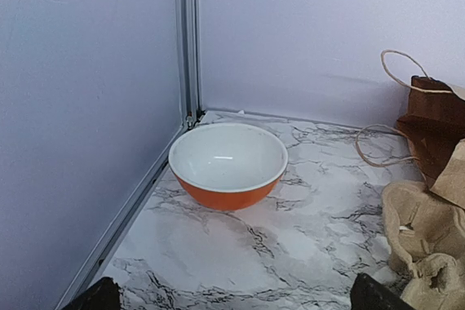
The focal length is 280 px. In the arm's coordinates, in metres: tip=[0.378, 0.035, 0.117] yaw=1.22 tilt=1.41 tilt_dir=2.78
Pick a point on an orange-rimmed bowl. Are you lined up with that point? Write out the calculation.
Orange-rimmed bowl: at (228, 164)
Spot straight below the gripper: below the image
Gap right in the image ≈ -0.003 m
Gap up in the image ≈ 0.206 m
Image right, in the arm's axes = (cos(yaw), sin(yaw)) = (cos(1.22), sin(1.22)) = (0.344, 0.939)
Image up, in the arm's axes = (-sin(yaw), cos(yaw)) = (-0.939, 0.344)
Move = gap right × image right + gap up × image up = -0.003 × (0.344, 0.939) + 0.206 × (-0.939, 0.344) = (-0.194, 0.068) m
New position = tip + move = (0.378, 0.035) + (-0.194, 0.068) = (0.184, 0.103) m
Distance to move = √((-0.194)² + 0.068²) = 0.206 m
Lined up (within 0.02 m)? 0.206 ≥ 0.02, so no
